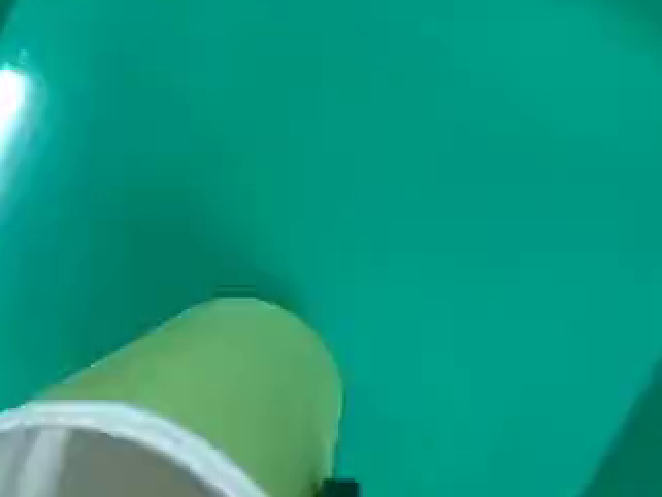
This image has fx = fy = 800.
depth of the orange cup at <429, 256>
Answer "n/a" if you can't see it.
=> n/a
what depth is the yellow-green cup at <242, 399> at
Answer "n/a" if you can't see it.
=> The yellow-green cup at <242, 399> sits about 14.0 centimeters away.
